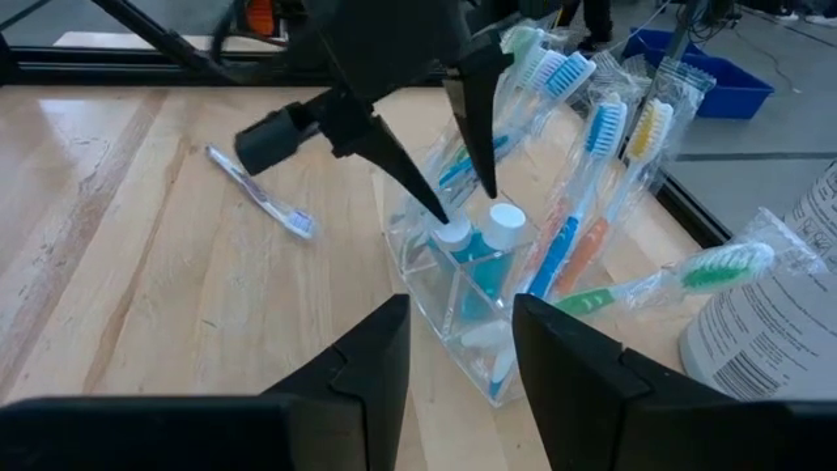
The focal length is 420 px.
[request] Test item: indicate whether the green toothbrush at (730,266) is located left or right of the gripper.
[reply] Hmm, right.
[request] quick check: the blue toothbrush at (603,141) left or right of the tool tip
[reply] Pretty sure it's right.
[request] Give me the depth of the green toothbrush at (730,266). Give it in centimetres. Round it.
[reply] Its depth is about 16 cm.
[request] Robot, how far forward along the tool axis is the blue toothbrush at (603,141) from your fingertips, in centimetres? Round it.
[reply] 13 cm ahead.
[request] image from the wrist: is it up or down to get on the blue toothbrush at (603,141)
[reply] Move the hand up.
